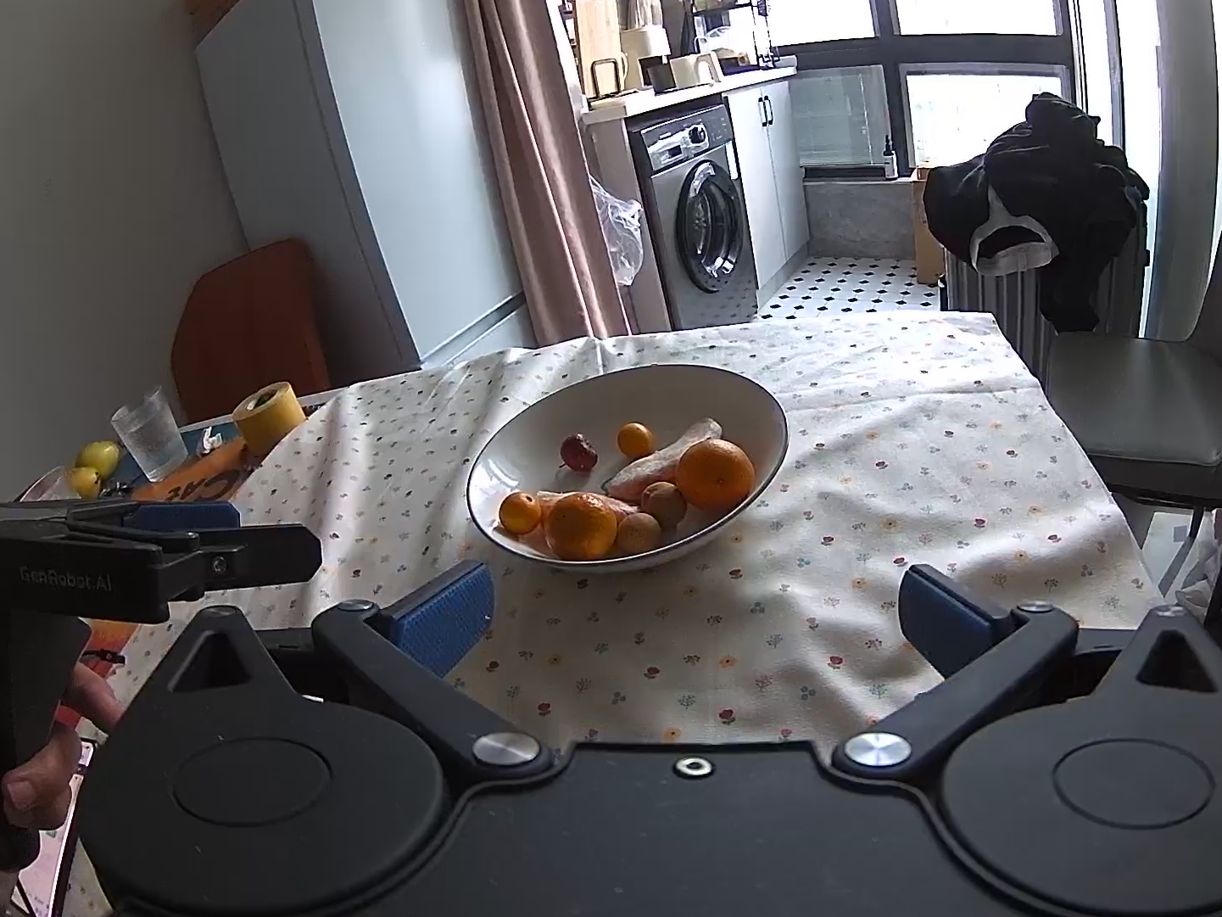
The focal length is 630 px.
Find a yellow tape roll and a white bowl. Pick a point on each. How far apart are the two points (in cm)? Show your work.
Yellow tape roll: at (272, 412), depth ≈ 57.6 cm
White bowl: at (667, 397), depth ≈ 46.8 cm
Gap across the image ≈ 43.7 cm
Depth gap = 57.6 - 46.8 = 10.8 cm
Distance = √(gap across the image² + depth gap²) = √(43.7² + 10.8²) = 45.0 cm
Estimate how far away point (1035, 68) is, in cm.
207.3
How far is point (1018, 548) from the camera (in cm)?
30.4
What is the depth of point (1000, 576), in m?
0.292
